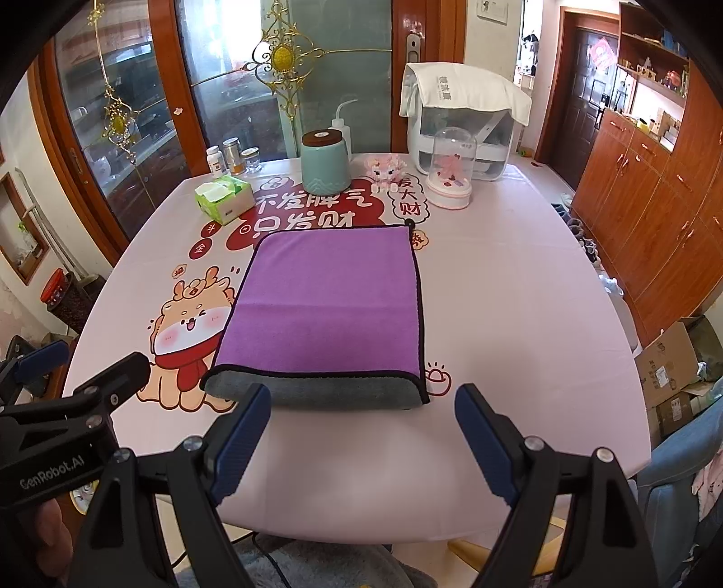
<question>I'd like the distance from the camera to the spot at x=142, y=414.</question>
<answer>Maybe 305 millimeters.</answer>
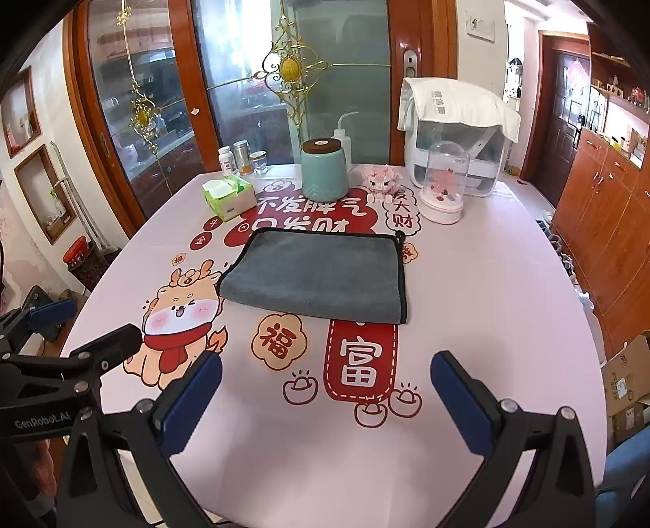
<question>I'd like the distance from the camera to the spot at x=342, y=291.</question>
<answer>Maybe 379 millimeters.</answer>
